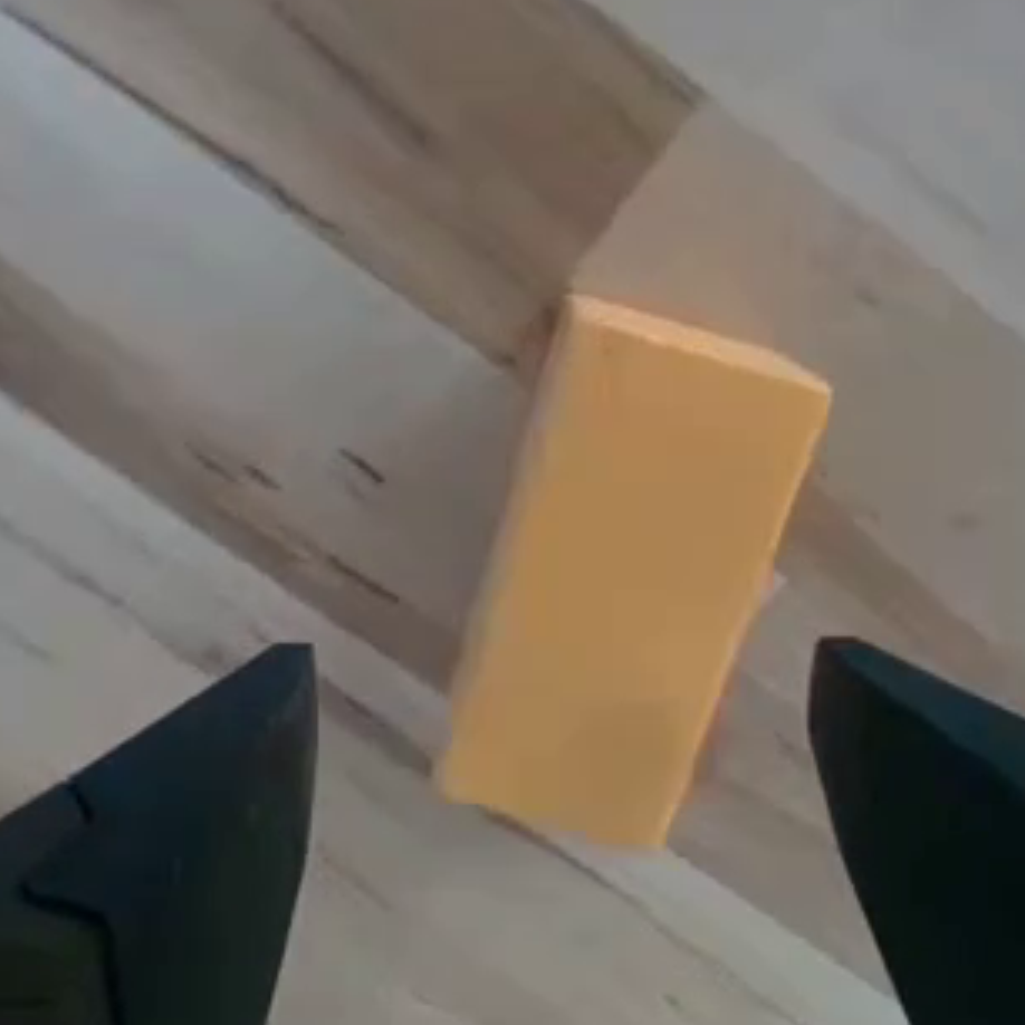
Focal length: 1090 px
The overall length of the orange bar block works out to 63 mm.
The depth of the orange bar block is 126 mm.
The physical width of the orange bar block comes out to 31 mm.
